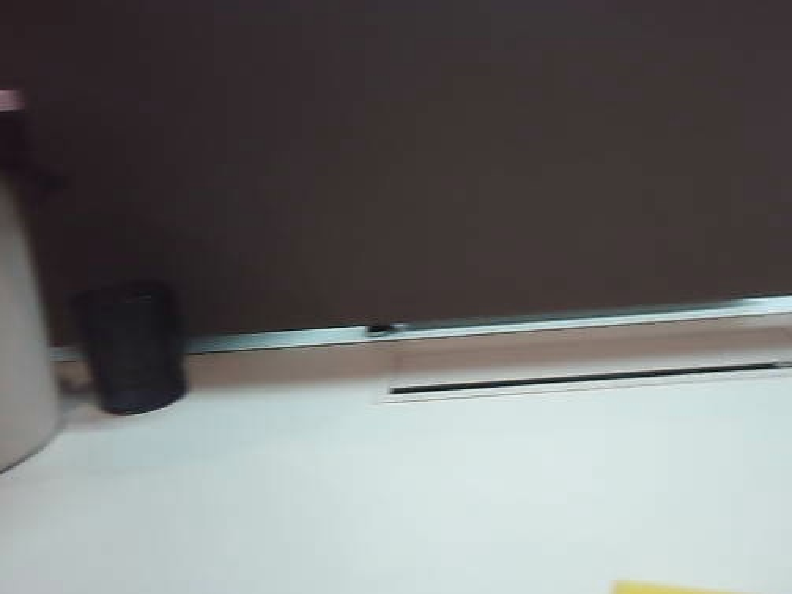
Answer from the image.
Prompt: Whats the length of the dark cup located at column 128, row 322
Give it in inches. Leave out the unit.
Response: 4.3

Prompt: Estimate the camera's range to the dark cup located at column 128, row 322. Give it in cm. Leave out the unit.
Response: 58.8

